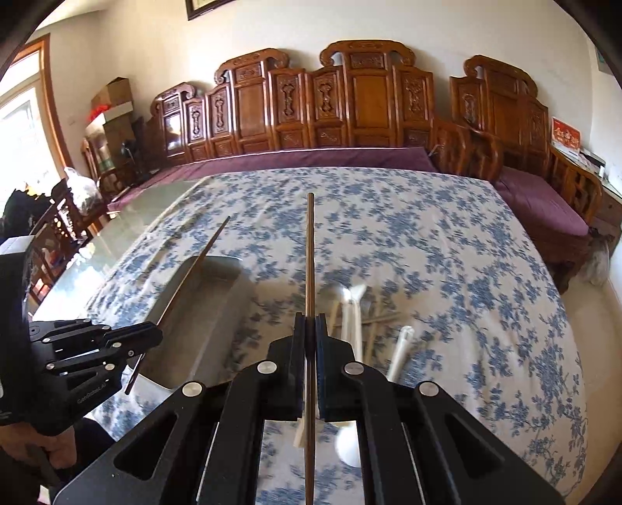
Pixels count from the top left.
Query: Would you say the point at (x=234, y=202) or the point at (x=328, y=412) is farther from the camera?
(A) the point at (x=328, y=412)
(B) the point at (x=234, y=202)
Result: B
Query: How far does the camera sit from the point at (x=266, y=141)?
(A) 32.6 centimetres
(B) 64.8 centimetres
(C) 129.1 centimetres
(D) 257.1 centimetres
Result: C
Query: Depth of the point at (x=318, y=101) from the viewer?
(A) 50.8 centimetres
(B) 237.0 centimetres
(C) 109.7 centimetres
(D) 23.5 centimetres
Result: C
